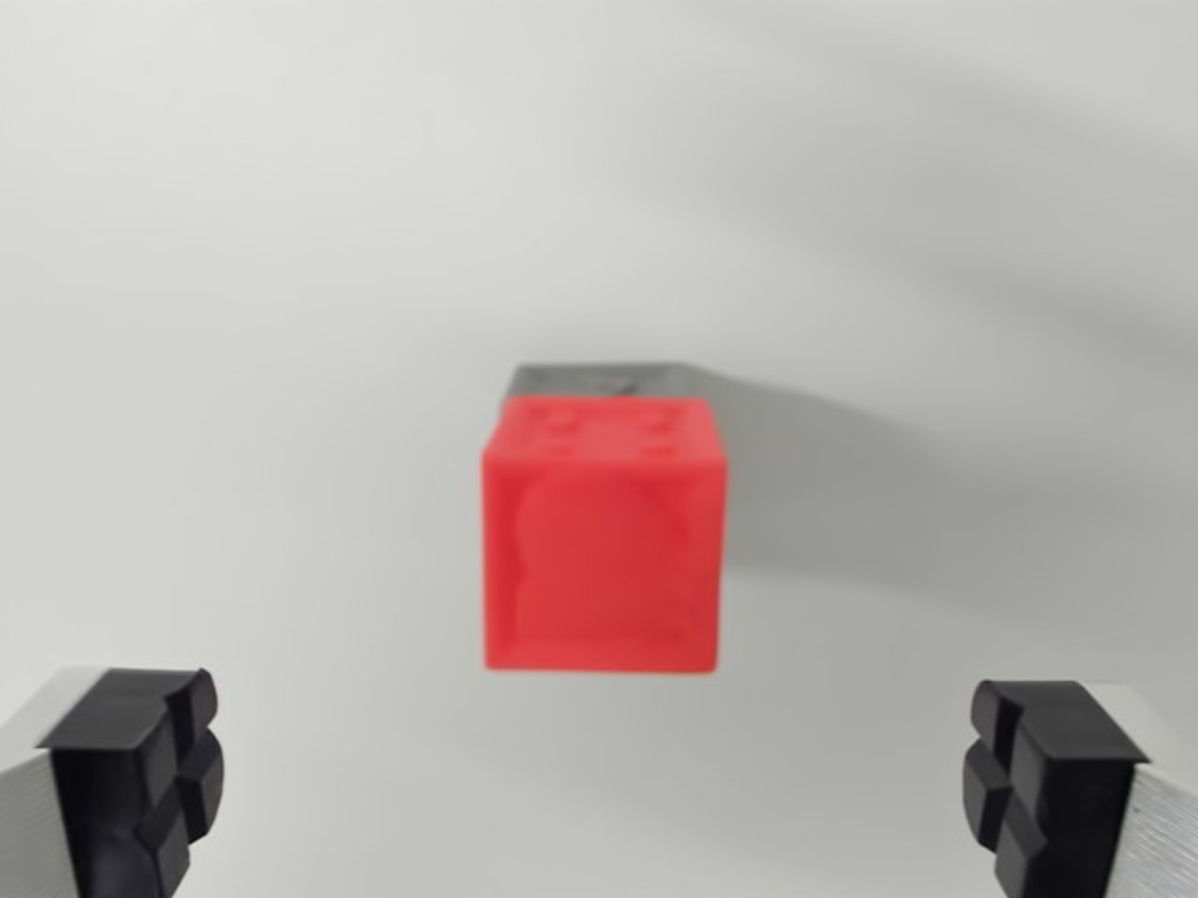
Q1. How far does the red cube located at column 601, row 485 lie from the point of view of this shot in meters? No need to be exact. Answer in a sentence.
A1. The camera is separated from the red cube located at column 601, row 485 by 0.21 m.

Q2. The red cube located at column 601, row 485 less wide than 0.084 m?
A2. yes

